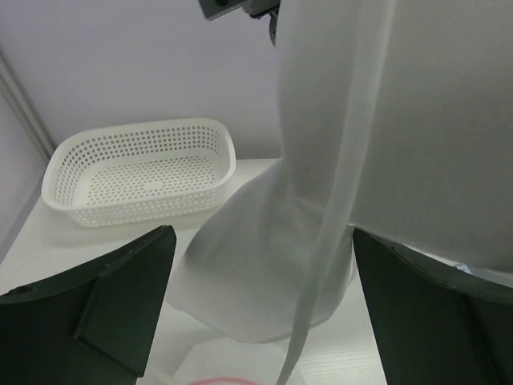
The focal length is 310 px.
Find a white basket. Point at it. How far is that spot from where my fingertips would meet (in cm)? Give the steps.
Where the fingertips would meet: pixel (262, 233), depth ≈ 14.9 cm
White basket: pixel (132, 172), depth ≈ 70.7 cm
Ahead = object depth − fingertip depth = 70.7 − 14.9 = 55.8 cm
Right of the fingertips ≈ -29.1 cm
Down from the fingertips ≈ -6.5 cm
Distance = √(ahead² + right² + down²) = √(55.8² + (-29.1)² + (-6.5)²) = 63.3 cm
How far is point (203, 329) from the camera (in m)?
0.476
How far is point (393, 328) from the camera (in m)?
0.103
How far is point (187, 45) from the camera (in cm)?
61.4
